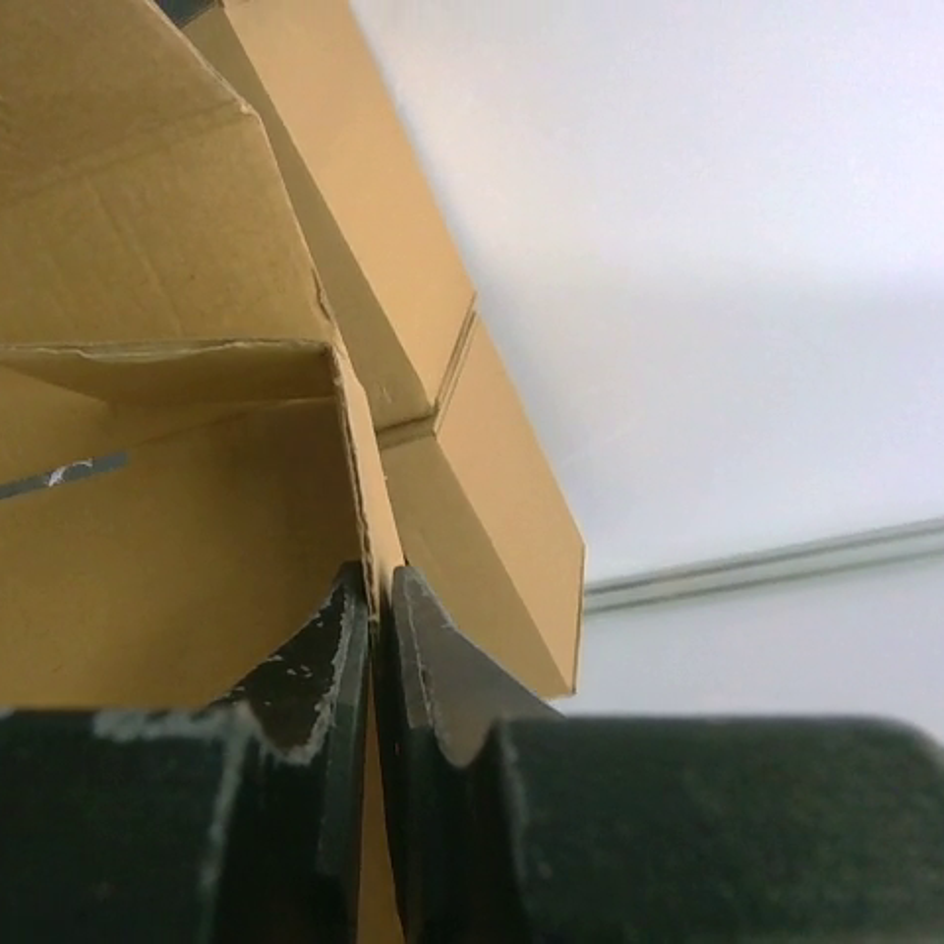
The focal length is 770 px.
Tell me the along-axis distance from the gripper's tips to the box at (504,555). Answer in a sentence.
Answer:
The remaining forward travel before the fingers are even with the box at (504,555) is 23 centimetres.
Which direction, left or right, aligns the end effector with the box at (504,555)? Answer in a sentence.
Answer:
To line up with the box at (504,555), the gripper must shift right.
